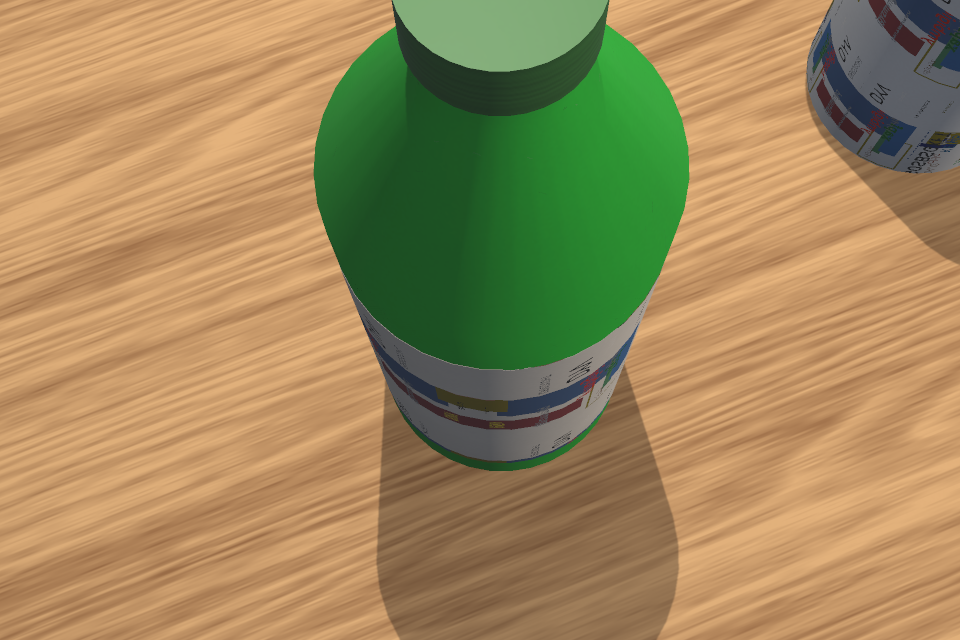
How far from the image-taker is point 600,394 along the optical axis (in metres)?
0.292

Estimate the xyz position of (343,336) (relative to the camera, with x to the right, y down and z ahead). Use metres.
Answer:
(-0.041, 0.005, 0.357)

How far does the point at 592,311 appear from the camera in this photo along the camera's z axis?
0.207m

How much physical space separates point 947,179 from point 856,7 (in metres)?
0.076

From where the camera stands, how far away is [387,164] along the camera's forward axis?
0.191 m

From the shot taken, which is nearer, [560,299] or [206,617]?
[560,299]

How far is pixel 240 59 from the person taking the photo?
38.4cm

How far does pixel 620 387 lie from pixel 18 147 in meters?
0.204

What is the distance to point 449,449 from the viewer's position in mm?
328

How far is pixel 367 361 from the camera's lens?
1.163ft

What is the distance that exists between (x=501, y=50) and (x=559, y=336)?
0.068 metres

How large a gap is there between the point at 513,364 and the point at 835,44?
175mm

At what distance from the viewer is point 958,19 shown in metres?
0.286

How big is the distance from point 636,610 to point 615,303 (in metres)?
0.151

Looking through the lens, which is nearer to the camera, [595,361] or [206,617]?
[595,361]

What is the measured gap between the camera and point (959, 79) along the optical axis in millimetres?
307

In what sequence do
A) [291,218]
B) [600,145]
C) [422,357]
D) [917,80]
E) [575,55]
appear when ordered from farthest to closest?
1. [291,218]
2. [917,80]
3. [422,357]
4. [600,145]
5. [575,55]

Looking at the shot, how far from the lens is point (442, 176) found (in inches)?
7.25

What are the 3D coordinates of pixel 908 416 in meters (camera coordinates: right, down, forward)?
(0.125, 0.028, 0.347)

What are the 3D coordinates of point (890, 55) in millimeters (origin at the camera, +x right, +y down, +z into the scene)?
(109, -70, 315)

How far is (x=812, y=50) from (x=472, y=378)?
0.192 meters

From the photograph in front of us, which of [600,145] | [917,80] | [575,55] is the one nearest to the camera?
[575,55]

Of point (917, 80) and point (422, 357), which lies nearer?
point (422, 357)
